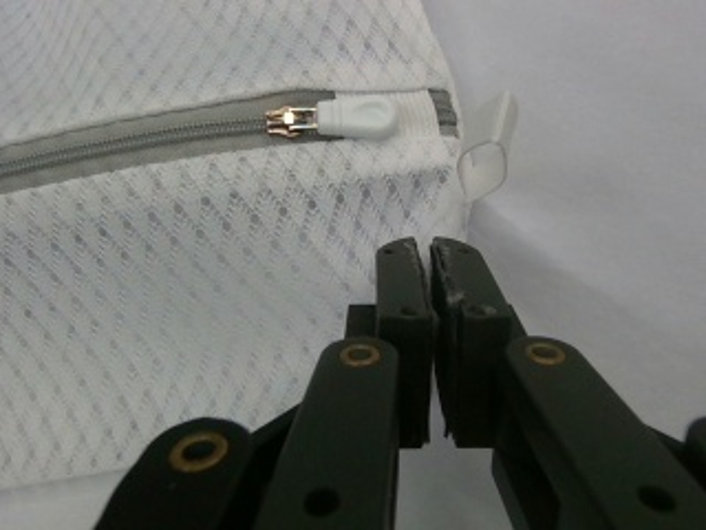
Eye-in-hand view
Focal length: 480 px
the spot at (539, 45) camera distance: 133 millimetres
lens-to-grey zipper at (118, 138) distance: 144 millimetres
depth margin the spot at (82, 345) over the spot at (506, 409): 65 millimetres
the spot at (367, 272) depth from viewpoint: 118 millimetres
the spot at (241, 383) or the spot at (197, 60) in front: The spot at (241, 383)
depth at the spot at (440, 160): 113 millimetres
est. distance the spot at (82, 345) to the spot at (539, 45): 152 millimetres
